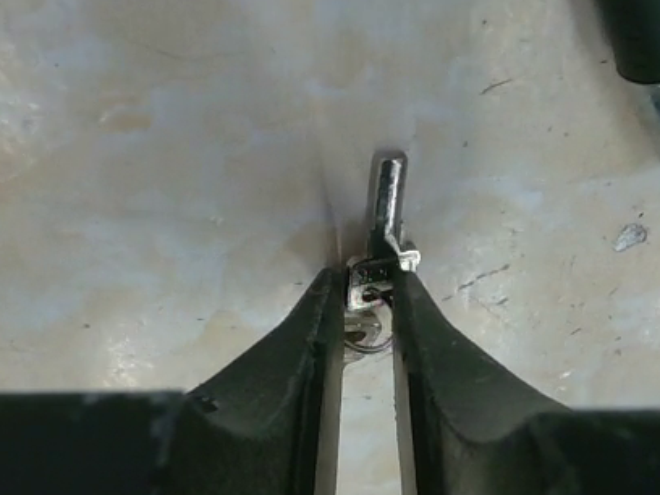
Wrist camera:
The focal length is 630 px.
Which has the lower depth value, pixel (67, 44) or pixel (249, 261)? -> pixel (67, 44)
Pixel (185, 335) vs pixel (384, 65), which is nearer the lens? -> pixel (384, 65)
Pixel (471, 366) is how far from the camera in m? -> 0.090
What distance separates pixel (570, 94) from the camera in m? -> 0.128
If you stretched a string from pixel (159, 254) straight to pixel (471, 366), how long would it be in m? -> 0.079
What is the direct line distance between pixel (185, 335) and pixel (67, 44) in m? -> 0.076
